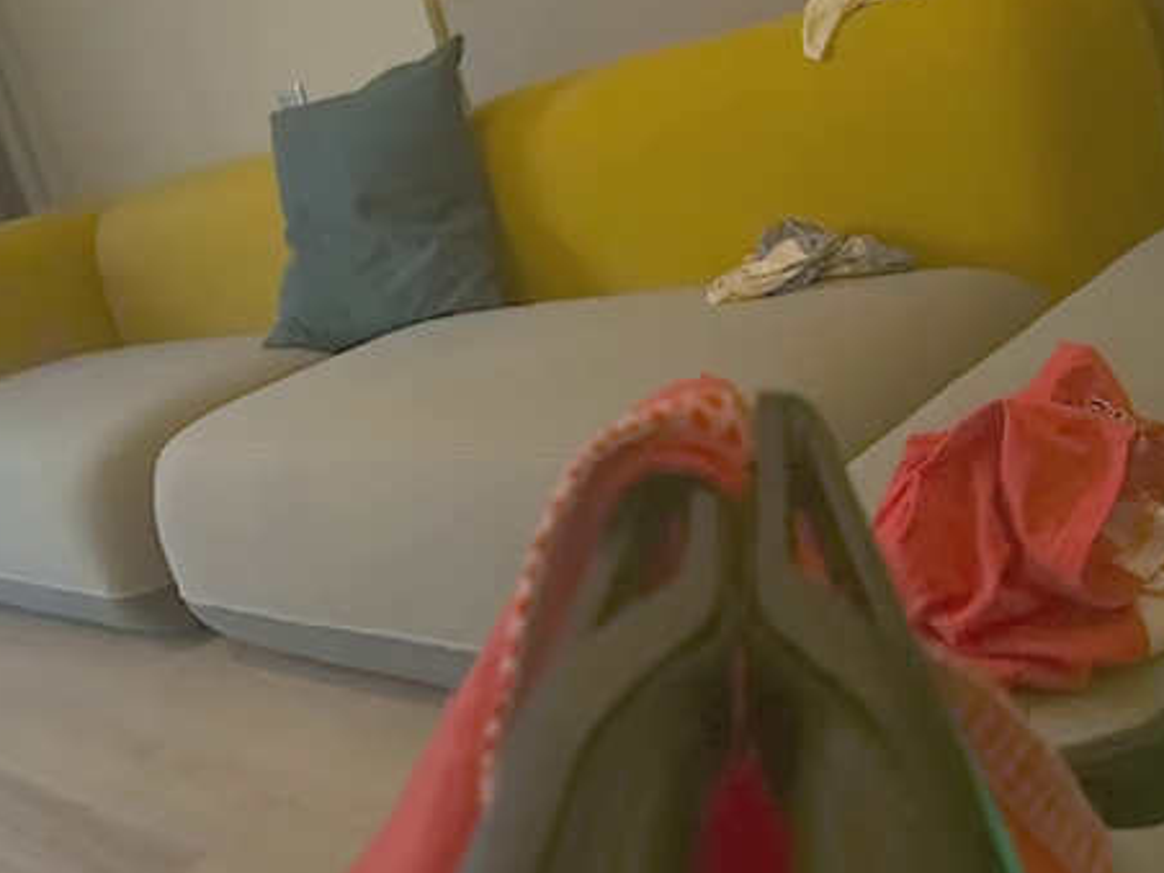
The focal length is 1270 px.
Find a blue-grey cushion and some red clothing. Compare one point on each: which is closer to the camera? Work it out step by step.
Blue-grey cushion: at (387, 209), depth ~ 191.4 cm
Red clothing: at (1005, 544), depth ~ 55.2 cm
Comparison: 55.2 < 191.4
Answer: red clothing
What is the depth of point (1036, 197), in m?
1.43
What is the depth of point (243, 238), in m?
2.32
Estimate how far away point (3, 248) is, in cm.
257.5
